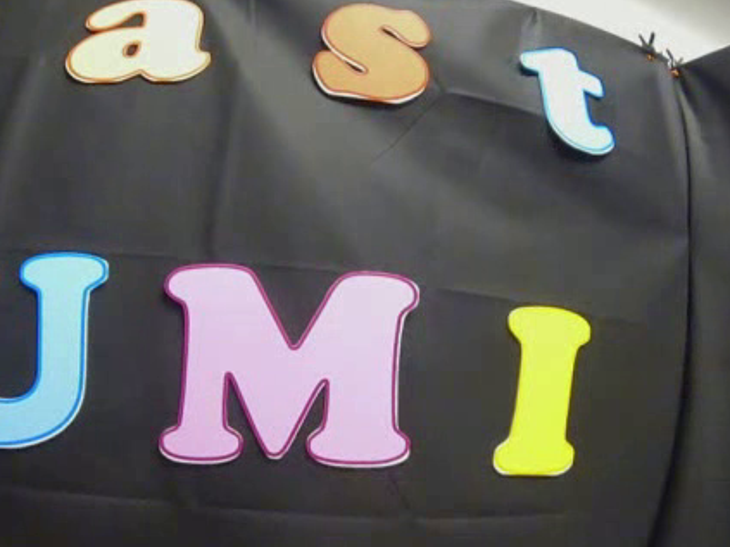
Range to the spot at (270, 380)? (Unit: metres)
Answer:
I'd say 0.765 m.
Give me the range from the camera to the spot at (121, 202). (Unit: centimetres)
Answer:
Roughly 79.3 cm.
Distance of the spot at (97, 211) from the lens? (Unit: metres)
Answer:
The spot at (97, 211) sits about 0.781 m away.
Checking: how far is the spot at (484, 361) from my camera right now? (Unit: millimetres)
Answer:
The spot at (484, 361) sits about 849 mm away.
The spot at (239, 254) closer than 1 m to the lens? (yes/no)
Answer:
yes
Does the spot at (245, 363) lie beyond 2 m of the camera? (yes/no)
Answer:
no
